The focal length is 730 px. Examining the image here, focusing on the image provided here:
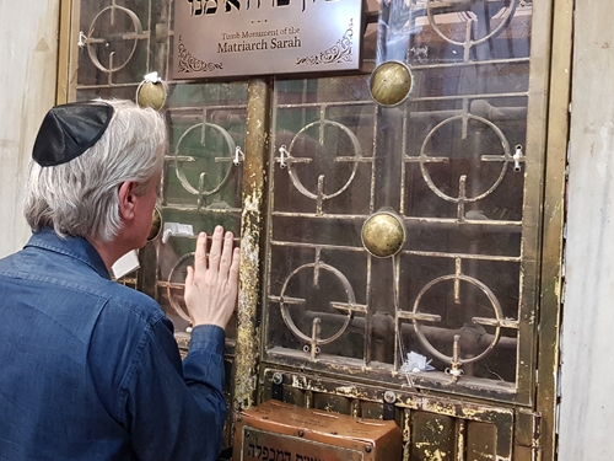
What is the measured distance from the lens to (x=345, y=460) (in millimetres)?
1675

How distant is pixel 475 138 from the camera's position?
5.77ft

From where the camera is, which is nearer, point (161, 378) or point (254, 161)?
point (161, 378)

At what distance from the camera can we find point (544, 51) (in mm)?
1658

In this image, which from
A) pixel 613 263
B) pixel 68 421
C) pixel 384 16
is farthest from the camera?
pixel 384 16

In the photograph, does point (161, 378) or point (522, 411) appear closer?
point (161, 378)

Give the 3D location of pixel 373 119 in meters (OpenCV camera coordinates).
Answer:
(0.17, -0.28, 1.88)

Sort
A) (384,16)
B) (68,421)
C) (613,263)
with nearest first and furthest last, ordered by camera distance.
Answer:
(68,421)
(613,263)
(384,16)

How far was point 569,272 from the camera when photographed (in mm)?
1619

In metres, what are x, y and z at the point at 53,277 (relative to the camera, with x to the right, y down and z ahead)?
(-0.43, 0.08, 1.24)

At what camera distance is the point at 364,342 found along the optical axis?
1.89 m

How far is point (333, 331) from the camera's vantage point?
1935 millimetres

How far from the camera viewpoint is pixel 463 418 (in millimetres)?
1738

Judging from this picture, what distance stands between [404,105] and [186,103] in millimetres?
679

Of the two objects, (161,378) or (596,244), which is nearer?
(161,378)

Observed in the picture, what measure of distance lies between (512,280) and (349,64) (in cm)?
67

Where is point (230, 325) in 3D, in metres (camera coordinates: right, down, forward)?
(-0.22, 0.27, 2.08)

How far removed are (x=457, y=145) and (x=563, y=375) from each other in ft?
1.92

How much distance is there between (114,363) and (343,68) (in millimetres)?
1018

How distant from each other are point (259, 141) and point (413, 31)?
500 mm

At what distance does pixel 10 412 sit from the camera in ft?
3.88

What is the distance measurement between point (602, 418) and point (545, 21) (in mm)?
888

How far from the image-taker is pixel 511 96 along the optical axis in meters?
1.71
